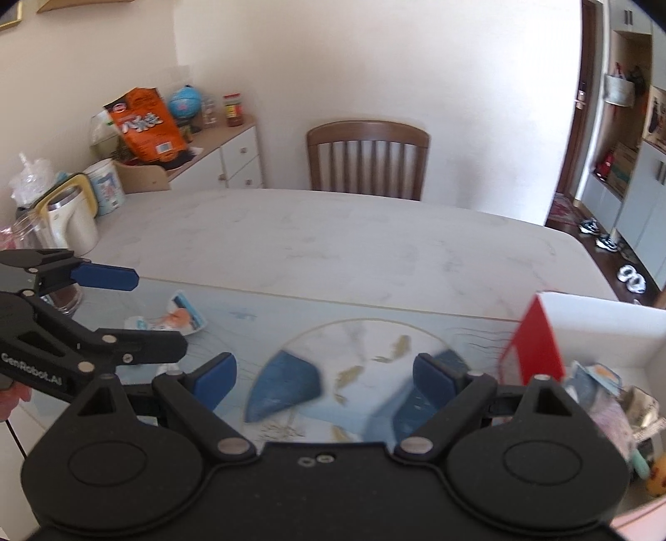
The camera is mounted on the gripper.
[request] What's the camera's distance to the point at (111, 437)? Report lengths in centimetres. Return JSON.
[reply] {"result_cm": 4.9}
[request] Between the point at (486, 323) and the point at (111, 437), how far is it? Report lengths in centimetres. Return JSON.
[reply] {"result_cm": 39.0}
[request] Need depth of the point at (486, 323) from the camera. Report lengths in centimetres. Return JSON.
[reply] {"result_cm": 35.1}
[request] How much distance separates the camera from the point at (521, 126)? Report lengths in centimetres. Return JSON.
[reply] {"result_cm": 89.1}
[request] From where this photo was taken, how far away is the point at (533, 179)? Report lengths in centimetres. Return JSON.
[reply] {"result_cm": 101.3}
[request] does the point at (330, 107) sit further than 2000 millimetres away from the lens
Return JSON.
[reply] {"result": false}
